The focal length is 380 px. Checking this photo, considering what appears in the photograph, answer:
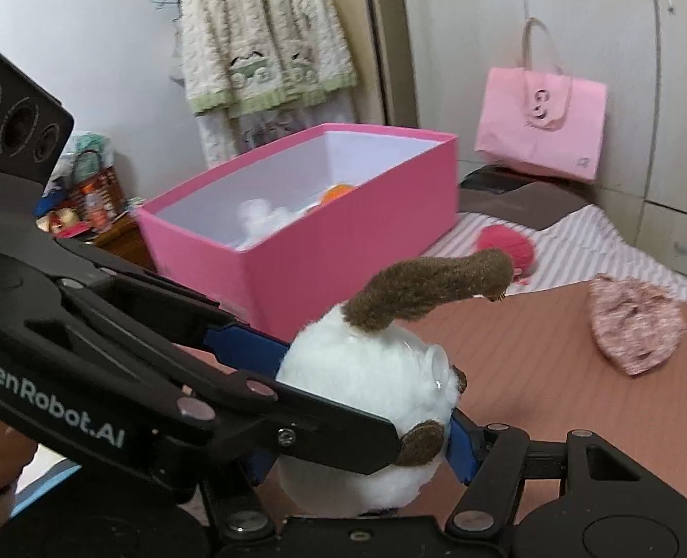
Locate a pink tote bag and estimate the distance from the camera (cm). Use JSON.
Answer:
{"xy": [540, 115], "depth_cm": 77.7}

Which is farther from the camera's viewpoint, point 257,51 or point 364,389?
point 257,51

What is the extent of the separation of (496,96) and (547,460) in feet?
3.212

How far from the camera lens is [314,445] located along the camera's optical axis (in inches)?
3.67

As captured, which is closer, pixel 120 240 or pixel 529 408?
pixel 529 408

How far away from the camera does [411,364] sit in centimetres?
11.0

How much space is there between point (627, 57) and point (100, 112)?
1.749m

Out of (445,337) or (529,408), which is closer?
(529,408)

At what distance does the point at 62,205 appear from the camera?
1.085 m

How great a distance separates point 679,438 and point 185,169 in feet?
5.925

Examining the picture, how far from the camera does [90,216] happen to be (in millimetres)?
1096

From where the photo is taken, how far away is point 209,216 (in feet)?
1.346

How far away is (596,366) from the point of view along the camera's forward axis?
0.238m

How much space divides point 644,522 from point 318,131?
0.524 meters

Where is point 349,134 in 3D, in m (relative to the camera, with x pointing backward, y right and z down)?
(-0.476, 0.006, -0.189)

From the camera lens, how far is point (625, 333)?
216 mm

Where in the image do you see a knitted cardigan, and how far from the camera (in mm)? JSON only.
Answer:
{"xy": [262, 53], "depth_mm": 982}

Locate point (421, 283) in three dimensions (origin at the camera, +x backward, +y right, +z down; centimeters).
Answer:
(-9.7, 2.0, 0.1)

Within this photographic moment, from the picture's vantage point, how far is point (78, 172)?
1141mm
